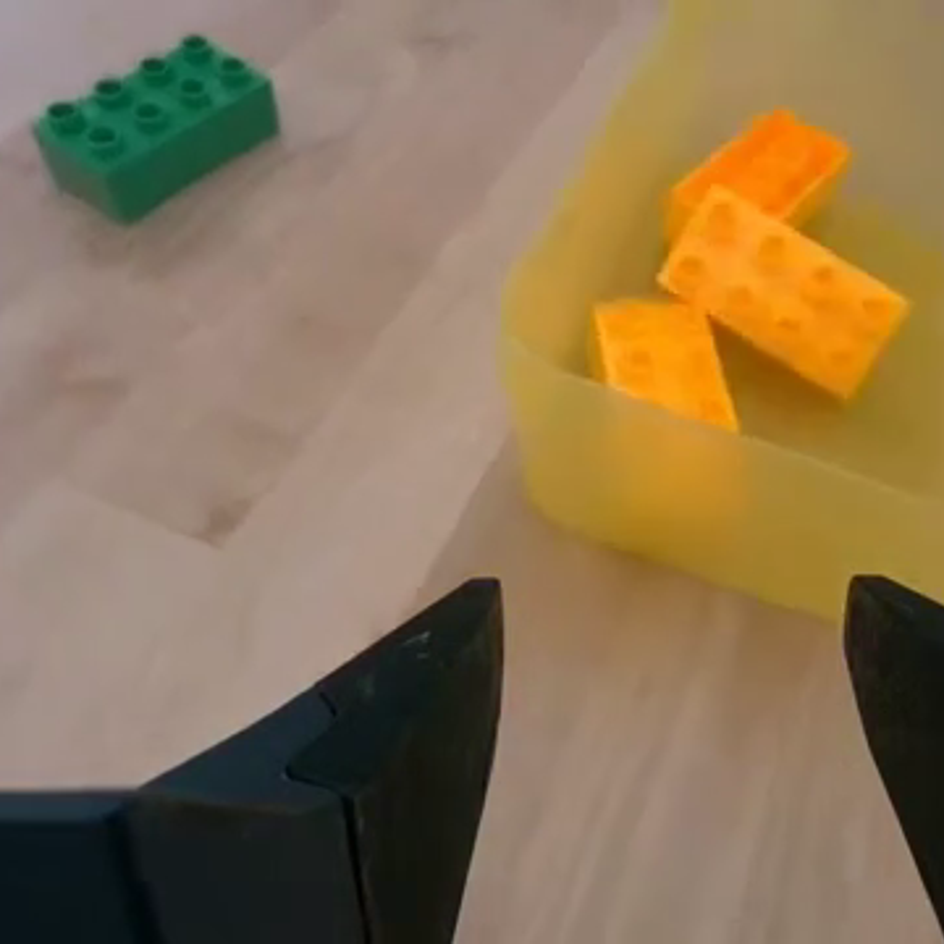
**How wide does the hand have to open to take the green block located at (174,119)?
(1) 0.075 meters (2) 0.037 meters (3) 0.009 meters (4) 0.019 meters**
2

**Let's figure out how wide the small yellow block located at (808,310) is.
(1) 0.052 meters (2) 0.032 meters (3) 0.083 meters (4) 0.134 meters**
2

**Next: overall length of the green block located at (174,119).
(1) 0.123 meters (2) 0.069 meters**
2

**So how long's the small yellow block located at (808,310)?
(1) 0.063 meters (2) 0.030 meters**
1

